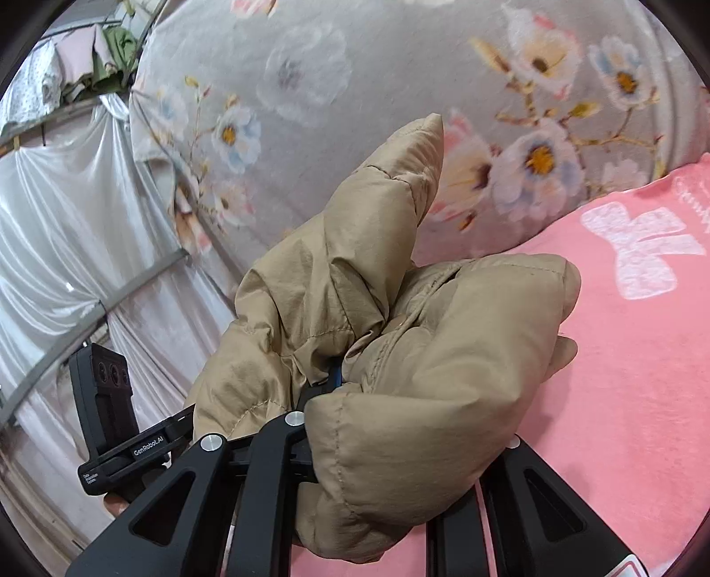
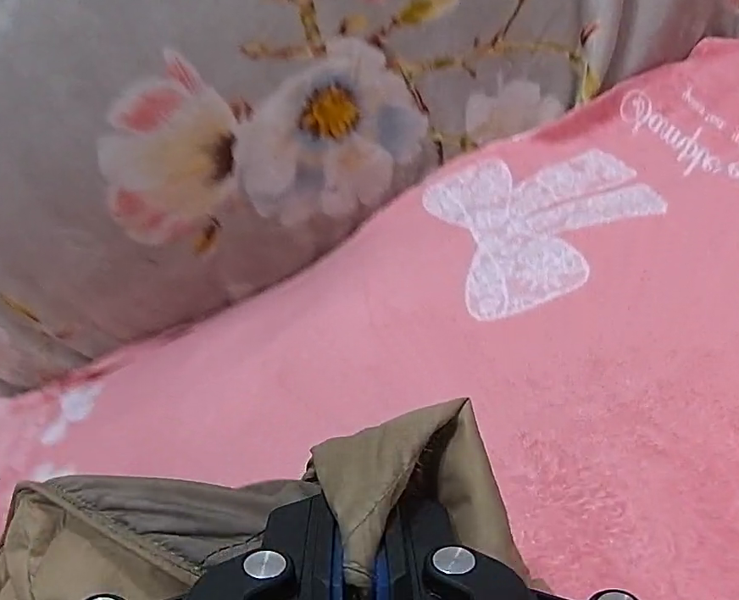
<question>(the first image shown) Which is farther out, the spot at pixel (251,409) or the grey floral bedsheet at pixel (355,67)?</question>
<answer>grey floral bedsheet at pixel (355,67)</answer>
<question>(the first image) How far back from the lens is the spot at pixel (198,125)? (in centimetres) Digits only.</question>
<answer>51.2</answer>
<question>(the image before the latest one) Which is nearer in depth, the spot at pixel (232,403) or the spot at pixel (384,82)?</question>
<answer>spot at pixel (232,403)</answer>
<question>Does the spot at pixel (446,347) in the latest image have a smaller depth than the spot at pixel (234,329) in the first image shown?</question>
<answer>no</answer>
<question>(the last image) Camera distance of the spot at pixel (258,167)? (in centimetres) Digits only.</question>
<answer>55.1</answer>
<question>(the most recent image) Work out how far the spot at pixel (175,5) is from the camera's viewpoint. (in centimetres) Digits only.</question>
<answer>43.4</answer>
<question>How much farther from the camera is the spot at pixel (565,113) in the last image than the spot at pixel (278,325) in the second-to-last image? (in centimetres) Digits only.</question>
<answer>48.2</answer>
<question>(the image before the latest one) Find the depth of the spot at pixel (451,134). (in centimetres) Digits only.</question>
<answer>38.4</answer>
